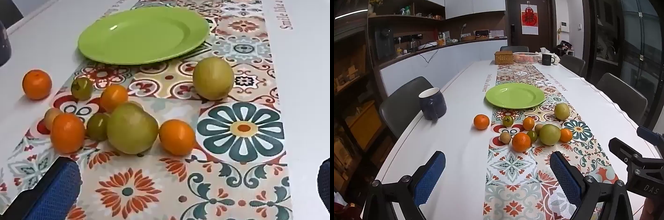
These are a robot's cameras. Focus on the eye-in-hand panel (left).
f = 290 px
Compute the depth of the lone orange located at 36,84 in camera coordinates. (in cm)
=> about 33.1 centimetres
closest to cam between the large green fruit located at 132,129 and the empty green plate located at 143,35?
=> the large green fruit
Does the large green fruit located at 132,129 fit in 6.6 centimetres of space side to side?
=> yep
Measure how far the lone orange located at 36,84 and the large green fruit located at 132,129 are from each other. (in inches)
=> about 6.8 inches
